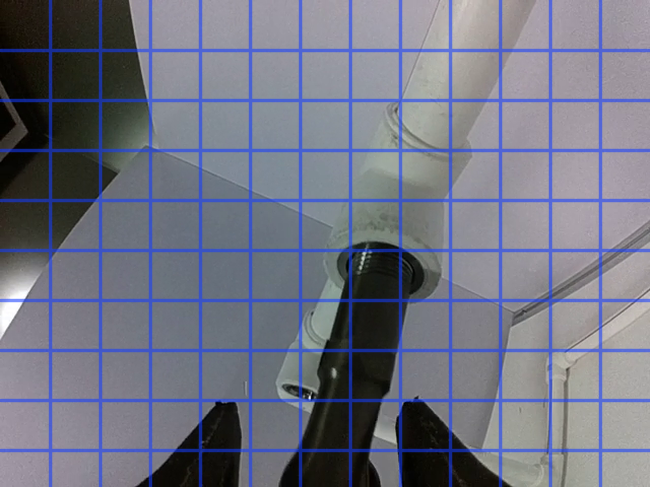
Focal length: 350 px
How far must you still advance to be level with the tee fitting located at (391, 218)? 34 millimetres
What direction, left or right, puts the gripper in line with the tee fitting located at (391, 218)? right
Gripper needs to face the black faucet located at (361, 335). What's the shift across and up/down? 9 millimetres to the right / 29 millimetres up
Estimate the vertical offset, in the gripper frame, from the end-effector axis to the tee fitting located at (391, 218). 49 millimetres up
